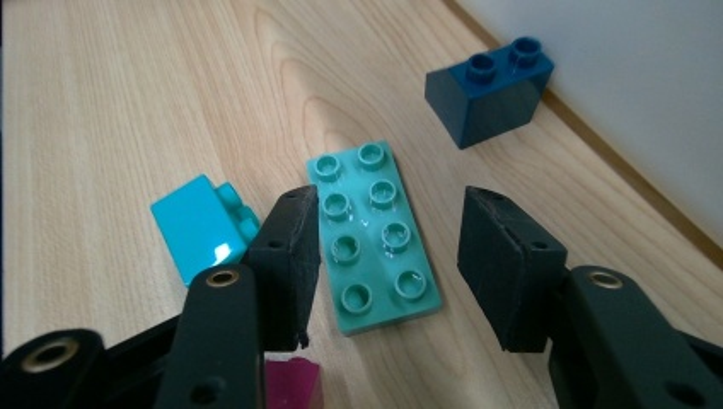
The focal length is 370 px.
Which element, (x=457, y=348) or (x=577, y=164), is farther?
(x=577, y=164)

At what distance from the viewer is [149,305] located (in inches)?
5.13

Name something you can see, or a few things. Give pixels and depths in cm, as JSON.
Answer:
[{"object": "cyan brick", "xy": [200, 225], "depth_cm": 10.6}, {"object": "navy brick", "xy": [490, 91], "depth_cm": 12.2}, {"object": "mint plate", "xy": [375, 234], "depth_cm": 12.1}]

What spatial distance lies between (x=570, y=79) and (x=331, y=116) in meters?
0.091

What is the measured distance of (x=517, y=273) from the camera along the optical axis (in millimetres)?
75

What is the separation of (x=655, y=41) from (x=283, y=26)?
16.0cm

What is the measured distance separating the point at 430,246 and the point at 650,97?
0.251 feet

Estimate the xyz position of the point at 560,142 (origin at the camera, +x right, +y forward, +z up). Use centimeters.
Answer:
(7.7, 14.1, 2.4)

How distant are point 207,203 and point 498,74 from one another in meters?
0.103

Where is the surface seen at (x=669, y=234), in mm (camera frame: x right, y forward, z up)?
(102, 120, -9)

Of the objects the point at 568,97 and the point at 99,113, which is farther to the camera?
the point at 99,113

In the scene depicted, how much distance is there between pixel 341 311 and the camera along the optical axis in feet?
0.364

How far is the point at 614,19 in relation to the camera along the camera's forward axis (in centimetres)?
10.2

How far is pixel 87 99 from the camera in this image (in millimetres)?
184

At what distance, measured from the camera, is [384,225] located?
0.117 metres

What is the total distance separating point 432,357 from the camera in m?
0.112

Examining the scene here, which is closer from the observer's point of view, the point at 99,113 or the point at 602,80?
the point at 602,80

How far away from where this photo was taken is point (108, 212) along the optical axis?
5.93 inches
